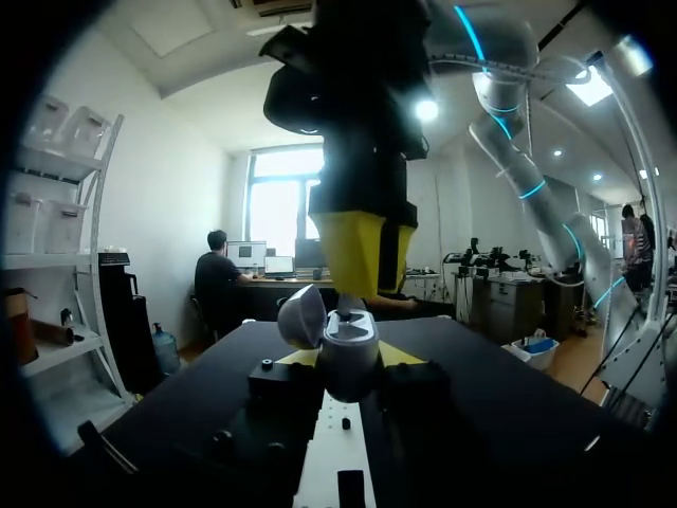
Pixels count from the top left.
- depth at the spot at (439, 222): 9.4ft
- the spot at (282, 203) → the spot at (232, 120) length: 4.5ft
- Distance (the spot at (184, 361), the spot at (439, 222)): 11.0ft
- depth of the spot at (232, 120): 6.4ft
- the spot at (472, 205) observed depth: 8.3ft
